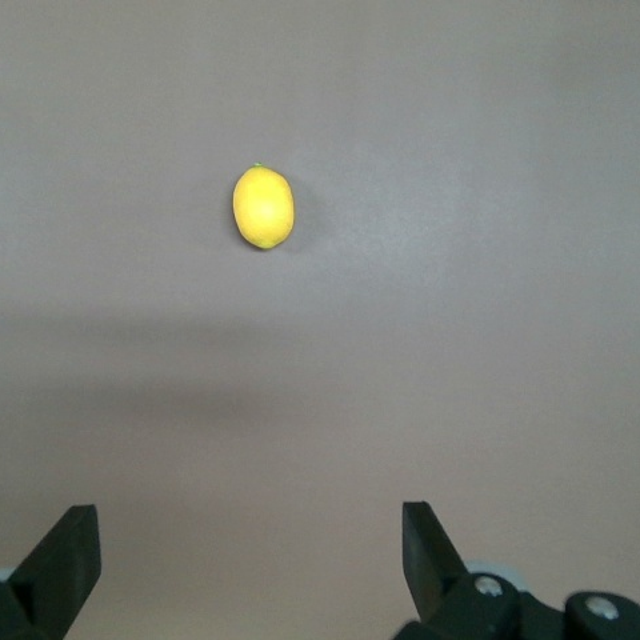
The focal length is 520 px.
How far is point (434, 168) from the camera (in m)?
0.569
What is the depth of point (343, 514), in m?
0.611
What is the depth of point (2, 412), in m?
0.601
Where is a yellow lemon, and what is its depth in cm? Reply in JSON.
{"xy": [263, 207], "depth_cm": 52.7}
